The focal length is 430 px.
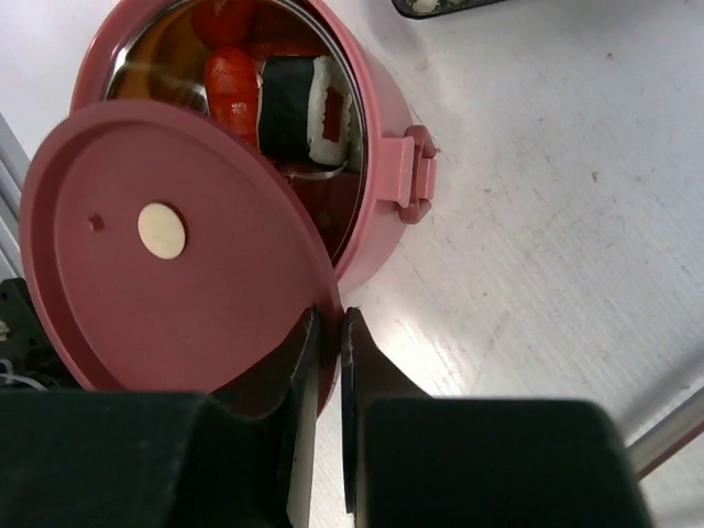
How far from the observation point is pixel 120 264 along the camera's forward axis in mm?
175

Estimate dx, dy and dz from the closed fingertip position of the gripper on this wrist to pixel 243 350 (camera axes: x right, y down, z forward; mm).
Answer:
(-35, 14, 16)

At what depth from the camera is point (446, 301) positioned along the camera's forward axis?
20.8cm

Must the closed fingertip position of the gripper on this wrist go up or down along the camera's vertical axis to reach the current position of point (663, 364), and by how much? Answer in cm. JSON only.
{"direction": "down", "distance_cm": 2.3}

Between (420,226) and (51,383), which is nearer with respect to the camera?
(420,226)

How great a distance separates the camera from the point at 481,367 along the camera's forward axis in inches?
8.11

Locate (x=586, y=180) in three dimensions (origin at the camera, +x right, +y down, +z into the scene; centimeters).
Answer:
(9.9, -3.8, 18.0)

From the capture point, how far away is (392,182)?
5.70 inches

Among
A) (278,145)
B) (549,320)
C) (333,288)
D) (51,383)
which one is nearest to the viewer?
(333,288)

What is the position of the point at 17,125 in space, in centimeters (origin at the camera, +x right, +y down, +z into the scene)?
(-23.1, -10.0, 29.4)

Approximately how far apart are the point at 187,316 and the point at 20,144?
0.841 ft

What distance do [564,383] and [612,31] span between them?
148 mm

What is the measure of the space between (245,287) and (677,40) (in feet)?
0.617

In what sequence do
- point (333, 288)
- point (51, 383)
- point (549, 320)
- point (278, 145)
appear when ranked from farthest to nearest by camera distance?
point (51, 383) → point (549, 320) → point (278, 145) → point (333, 288)

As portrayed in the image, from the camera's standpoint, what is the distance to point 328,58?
6.46 inches

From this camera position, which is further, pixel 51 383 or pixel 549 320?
pixel 51 383

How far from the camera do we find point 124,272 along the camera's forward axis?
17.5 cm

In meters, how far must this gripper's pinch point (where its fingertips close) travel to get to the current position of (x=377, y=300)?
0.073

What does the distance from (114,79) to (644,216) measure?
22.9 centimetres

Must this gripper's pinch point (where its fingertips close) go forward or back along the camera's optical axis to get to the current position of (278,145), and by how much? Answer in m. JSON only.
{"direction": "forward", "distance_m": 0.022}

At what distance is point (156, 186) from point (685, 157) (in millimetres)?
203

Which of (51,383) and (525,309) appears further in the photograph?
(51,383)

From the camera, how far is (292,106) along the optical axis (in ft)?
0.544

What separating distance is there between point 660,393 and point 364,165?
15.8 cm

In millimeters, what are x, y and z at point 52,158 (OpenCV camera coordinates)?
(-112, -42, 159)

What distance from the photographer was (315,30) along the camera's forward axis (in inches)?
6.07

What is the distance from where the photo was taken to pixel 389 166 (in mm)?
144
